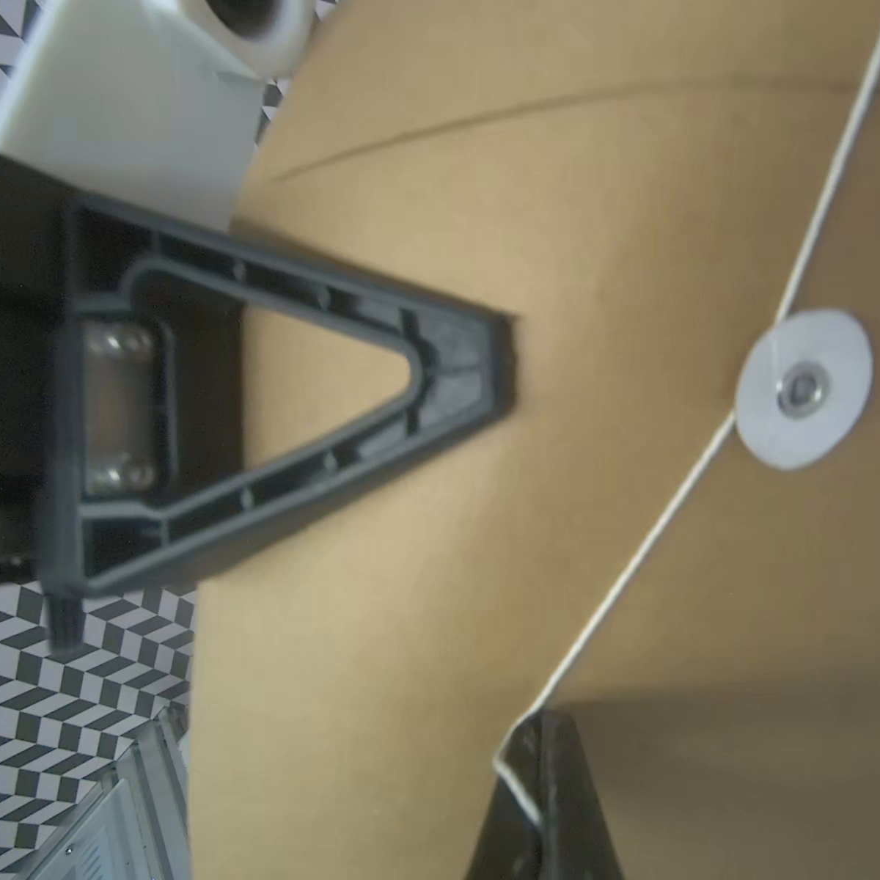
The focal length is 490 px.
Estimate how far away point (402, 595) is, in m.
0.089
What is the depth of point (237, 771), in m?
0.103
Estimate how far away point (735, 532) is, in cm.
8.4
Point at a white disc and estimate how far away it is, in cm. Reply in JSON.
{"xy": [806, 377], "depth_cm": 7.4}
